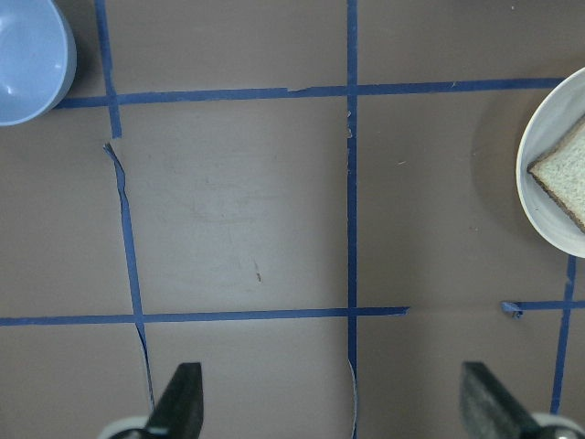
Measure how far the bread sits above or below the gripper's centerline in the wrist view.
Looks like 7.9cm up.

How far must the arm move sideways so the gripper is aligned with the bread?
Roughly 24.8cm right.

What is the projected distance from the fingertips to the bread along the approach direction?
27.1cm along the approach axis.

